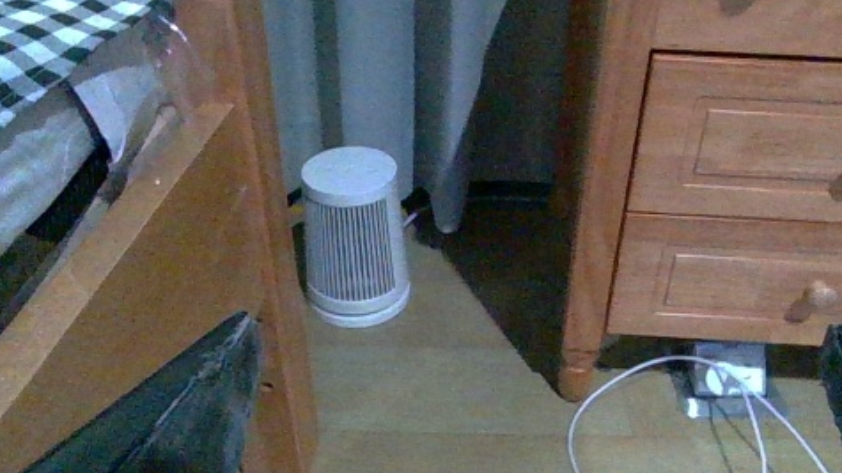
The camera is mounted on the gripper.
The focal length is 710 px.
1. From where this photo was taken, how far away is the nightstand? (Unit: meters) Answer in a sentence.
It's roughly 0.590 m from the lens.
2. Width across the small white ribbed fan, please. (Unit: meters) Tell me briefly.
About 0.114 m.
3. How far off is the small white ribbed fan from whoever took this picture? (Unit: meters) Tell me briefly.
Maybe 0.812 m.
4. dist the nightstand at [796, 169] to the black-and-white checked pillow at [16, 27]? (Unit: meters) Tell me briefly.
Close to 0.552 m.
